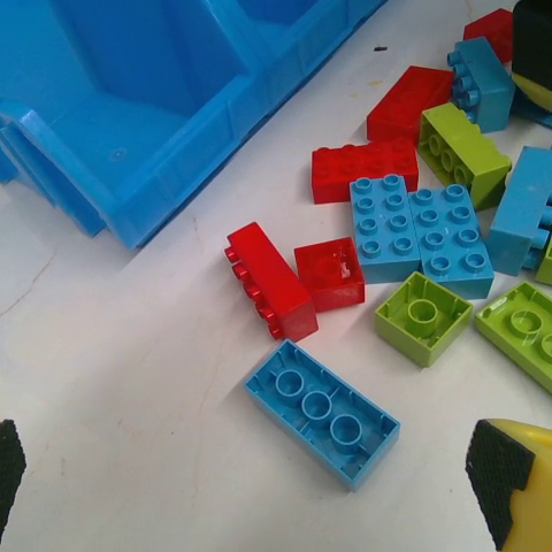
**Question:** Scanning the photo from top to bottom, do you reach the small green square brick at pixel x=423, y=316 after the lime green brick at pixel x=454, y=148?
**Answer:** yes

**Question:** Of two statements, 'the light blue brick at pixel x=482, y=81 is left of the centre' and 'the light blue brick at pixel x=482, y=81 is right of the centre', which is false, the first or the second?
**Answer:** the first

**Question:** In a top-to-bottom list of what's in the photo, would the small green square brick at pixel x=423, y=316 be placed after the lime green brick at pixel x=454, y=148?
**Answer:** yes

